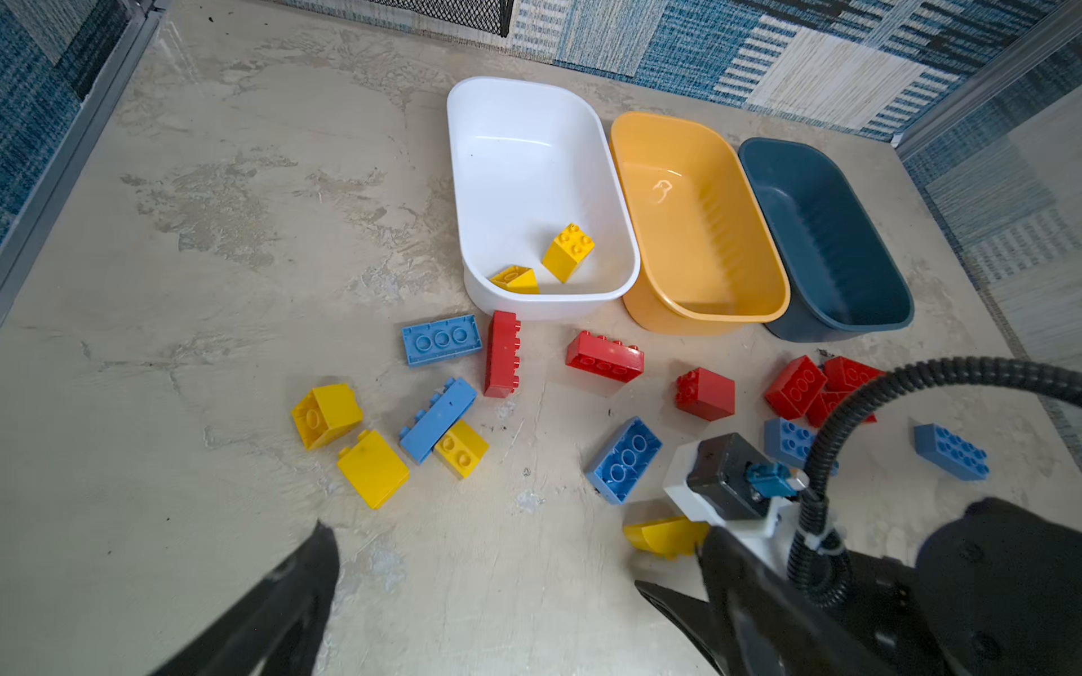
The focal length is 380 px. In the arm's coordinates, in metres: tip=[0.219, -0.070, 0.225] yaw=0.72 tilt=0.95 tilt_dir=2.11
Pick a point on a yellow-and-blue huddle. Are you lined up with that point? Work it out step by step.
Yellow-and-blue huddle: at (410, 433)
Where the gripper would land, going straight down: (453, 533)
Offset right in the image ≈ -0.037 m
Offset up in the image ≈ 0.061 m
Image right, in the arm's axes = (cos(yaw), sin(yaw)) = (cos(0.72), sin(0.72)) = (0.752, 0.659)
Image up, in the arm's axes = (-sin(yaw), cos(yaw)) = (-0.659, 0.752)
Move = offset right · image right + offset up · image up = -0.037 · (0.752, 0.659) + 0.061 · (-0.659, 0.752) = (-0.068, 0.021) m
New position = tip + move = (0.219, -0.070) + (-0.068, 0.021) = (0.151, -0.049) m
Distance to move = √((-0.068)² + 0.021²) = 0.071 m
Lined up (within 0.02 m)? 0.071 ≥ 0.02, so no
